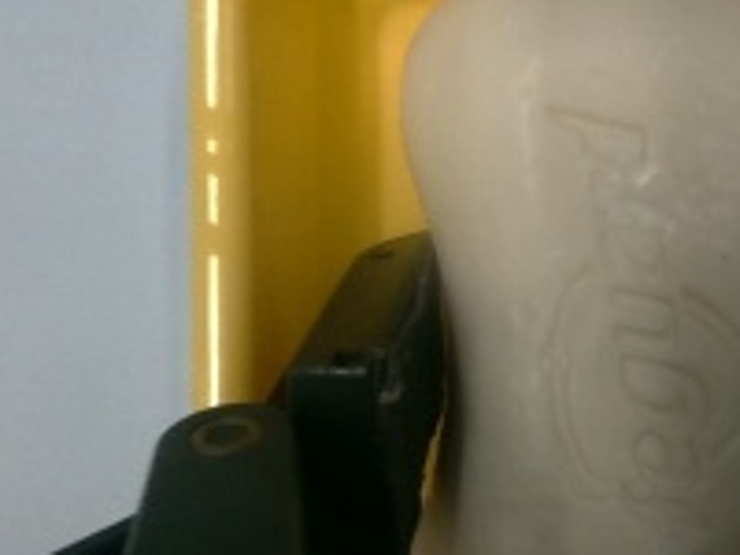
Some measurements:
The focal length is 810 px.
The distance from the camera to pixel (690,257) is 7 centimeters.
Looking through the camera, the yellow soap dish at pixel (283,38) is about 10 centimeters away.
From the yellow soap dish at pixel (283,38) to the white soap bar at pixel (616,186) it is 5 centimeters.
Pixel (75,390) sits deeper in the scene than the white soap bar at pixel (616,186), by 6 centimeters.
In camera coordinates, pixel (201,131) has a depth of 9 centimeters.
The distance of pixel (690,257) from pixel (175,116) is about 9 centimeters.
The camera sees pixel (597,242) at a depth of 7 centimeters.
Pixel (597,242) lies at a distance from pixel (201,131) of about 5 centimeters.
